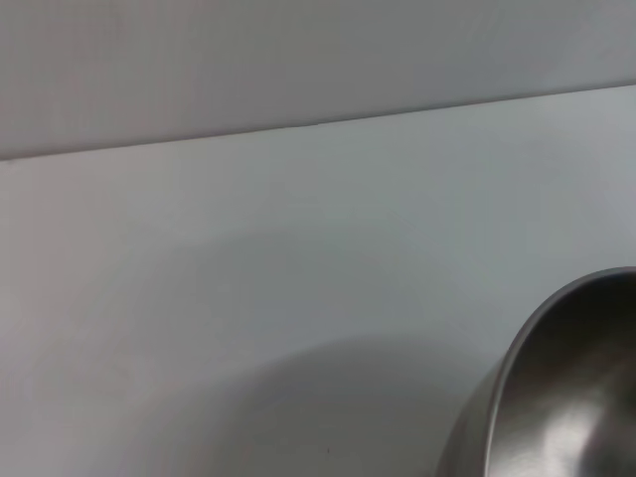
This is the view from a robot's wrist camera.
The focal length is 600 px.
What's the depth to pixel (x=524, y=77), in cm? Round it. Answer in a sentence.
Pixel (x=524, y=77) appears at a camera distance of 46 cm.

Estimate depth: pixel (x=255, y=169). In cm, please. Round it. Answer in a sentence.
Pixel (x=255, y=169) has a depth from the camera of 36 cm.

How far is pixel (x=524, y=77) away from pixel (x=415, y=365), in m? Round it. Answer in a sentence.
A string stretched from pixel (x=524, y=77) to pixel (x=415, y=365) would measure 0.26 m.

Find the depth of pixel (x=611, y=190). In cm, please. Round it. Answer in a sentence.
Pixel (x=611, y=190) sits 45 cm from the camera.

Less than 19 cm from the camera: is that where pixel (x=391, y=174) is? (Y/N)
N

